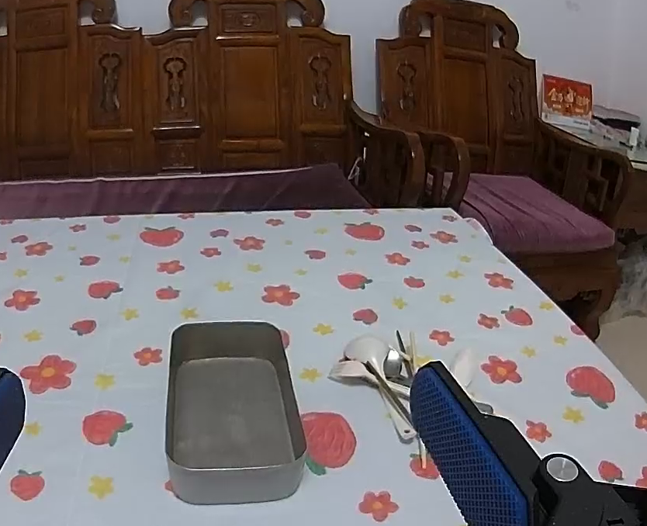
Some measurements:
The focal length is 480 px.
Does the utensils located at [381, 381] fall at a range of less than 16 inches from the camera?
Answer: Nope
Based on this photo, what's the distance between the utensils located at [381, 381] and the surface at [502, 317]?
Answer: It comes to 10.5 inches.
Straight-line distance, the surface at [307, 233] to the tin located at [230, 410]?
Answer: Roughly 18.4 inches.
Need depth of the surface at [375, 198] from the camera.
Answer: Somewhere near 53.0 inches.
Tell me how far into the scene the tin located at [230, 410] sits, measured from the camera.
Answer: Looks like 18.9 inches.
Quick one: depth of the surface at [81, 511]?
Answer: 13.4 inches or so.
